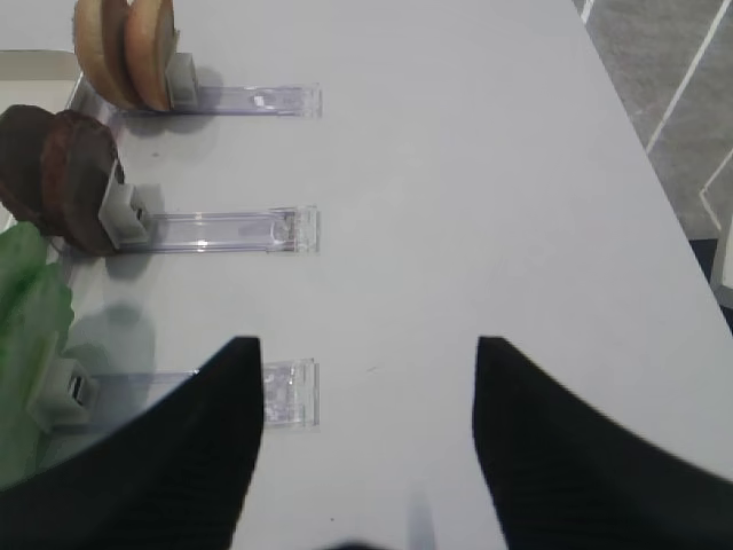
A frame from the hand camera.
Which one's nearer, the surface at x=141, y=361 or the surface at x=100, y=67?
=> The surface at x=141, y=361, it seems.
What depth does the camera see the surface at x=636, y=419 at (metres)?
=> About 0.315m.
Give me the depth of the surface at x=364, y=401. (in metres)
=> Looks like 0.308m.
